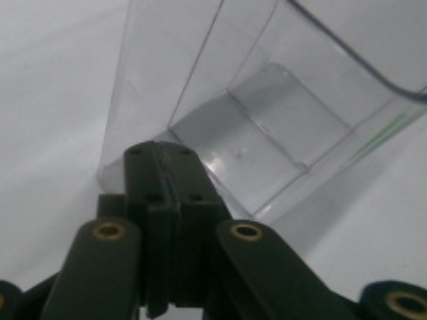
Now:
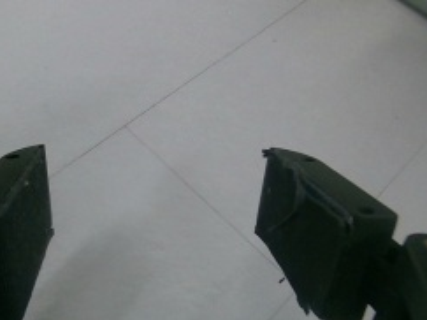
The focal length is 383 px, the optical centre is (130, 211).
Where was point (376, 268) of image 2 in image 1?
on the gripper
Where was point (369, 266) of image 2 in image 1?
on the gripper
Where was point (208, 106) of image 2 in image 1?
out of view
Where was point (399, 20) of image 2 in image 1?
out of view
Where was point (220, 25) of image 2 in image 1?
out of view
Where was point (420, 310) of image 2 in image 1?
on the gripper
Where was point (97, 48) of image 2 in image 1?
out of view
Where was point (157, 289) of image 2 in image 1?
out of view
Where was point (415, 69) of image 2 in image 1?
out of view
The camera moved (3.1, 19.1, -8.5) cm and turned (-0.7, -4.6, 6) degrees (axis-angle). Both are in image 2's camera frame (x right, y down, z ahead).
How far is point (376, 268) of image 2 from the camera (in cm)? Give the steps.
Same point in image 1: it moves with the camera, so can't triangulate
Depth ≈ 7.5 cm
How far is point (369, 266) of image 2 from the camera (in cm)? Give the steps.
Same point in image 1: it moves with the camera, so can't triangulate
Depth ≈ 7.6 cm
